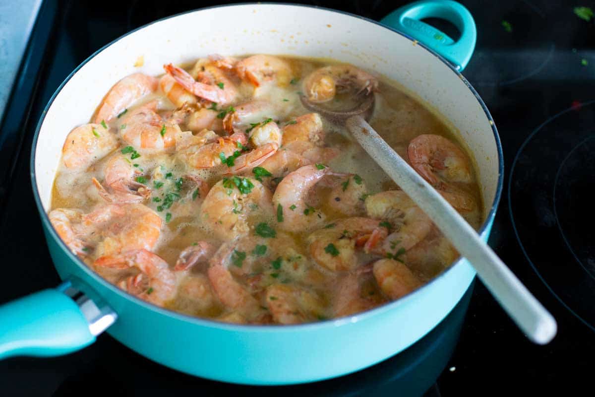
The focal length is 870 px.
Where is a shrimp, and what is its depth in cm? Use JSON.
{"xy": [148, 277], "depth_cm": 54.3}
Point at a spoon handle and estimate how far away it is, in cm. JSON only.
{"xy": [460, 237], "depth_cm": 48.9}
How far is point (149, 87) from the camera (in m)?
0.696
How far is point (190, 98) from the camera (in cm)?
68.2
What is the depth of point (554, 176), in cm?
65.1
